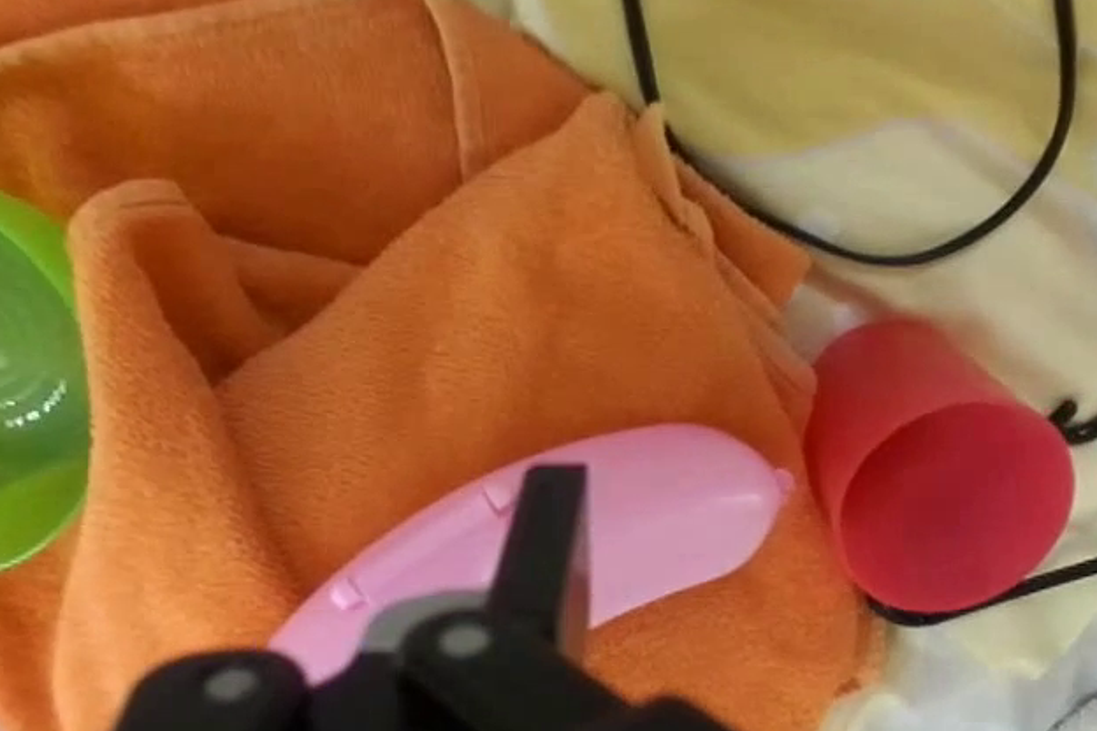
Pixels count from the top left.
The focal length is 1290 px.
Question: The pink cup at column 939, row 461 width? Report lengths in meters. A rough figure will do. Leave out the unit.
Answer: 0.09

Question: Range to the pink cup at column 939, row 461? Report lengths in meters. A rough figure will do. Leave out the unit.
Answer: 0.39

